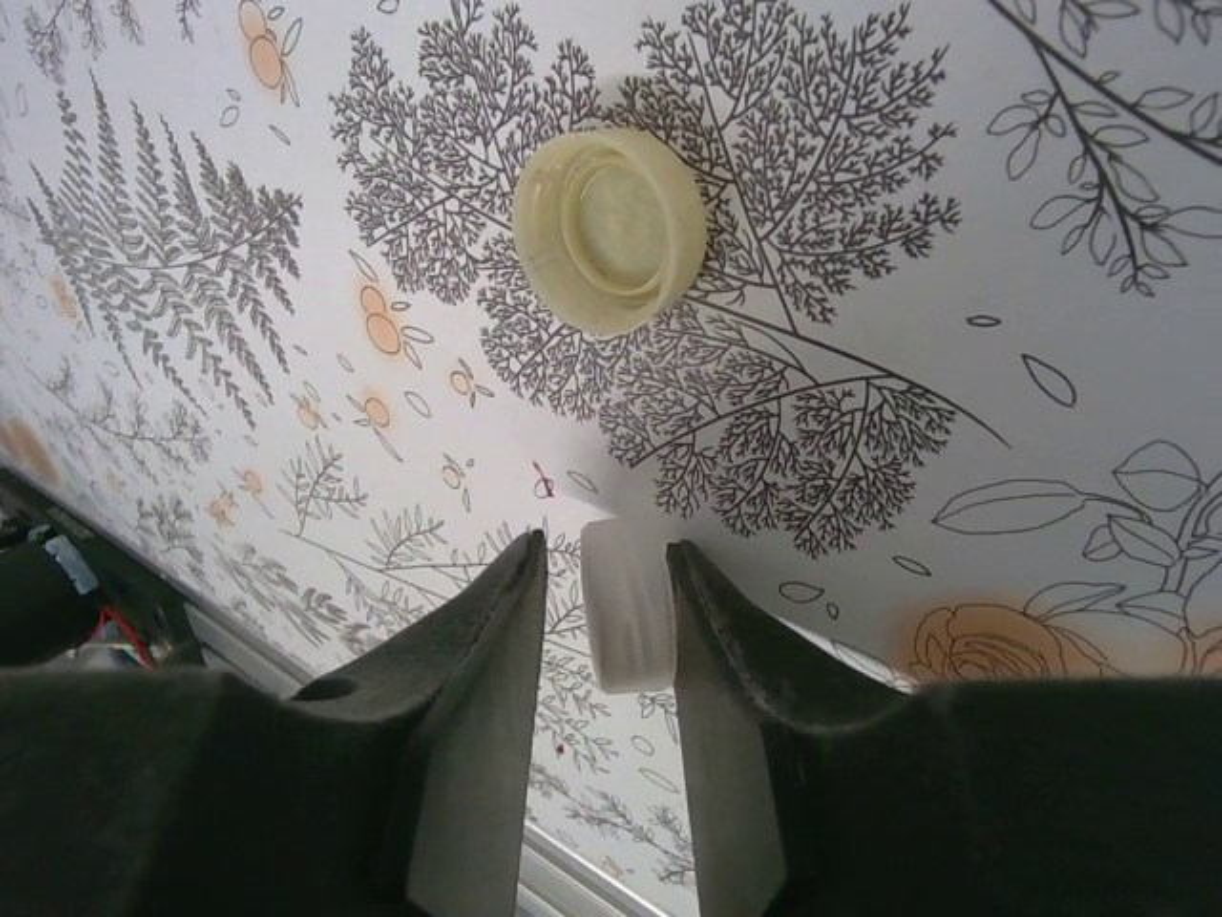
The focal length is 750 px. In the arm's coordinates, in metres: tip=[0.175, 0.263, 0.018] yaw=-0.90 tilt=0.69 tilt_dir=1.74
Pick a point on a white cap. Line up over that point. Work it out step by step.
White cap: at (629, 612)
Where the gripper would land: (618, 541)
Error right in the image ≈ 0.014 m
Error up in the image ≈ -0.001 m
Image right, in the arm's axes = (cos(yaw), sin(yaw)) = (cos(-0.90), sin(-0.90)) = (0.622, -0.783)
Image up, in the arm's axes = (-sin(yaw), cos(yaw)) = (0.783, 0.622)
Move = error right × image right + error up × image up = 0.014 × (0.622, -0.783) + (-0.001) × (0.783, 0.622) = (0.008, -0.012) m
New position = tip + move = (0.175, 0.263) + (0.008, -0.012) = (0.183, 0.251) m
Length of the move = √(0.008² + (-0.012)²) = 0.014 m
Already lined up (within 0.02 m)? 0.014 < 0.02, so yes
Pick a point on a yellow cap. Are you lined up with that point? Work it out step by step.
Yellow cap: at (611, 230)
Where the gripper would land: (618, 541)
Error right in the image ≈ -0.004 m
Error up in the image ≈ 0.061 m
Image right, in the arm's axes = (cos(yaw), sin(yaw)) = (cos(-0.90), sin(-0.90)) = (0.622, -0.783)
Image up, in the arm's axes = (-sin(yaw), cos(yaw)) = (0.783, 0.622)
Move = error right × image right + error up × image up = -0.004 × (0.622, -0.783) + 0.061 × (0.783, 0.622) = (0.045, 0.041) m
New position = tip + move = (0.175, 0.263) + (0.045, 0.041) = (0.220, 0.304) m
Length of the move = √(0.045² + 0.041²) = 0.061 m
Lined up (within 0.02 m)? 0.061 ≥ 0.02, so no
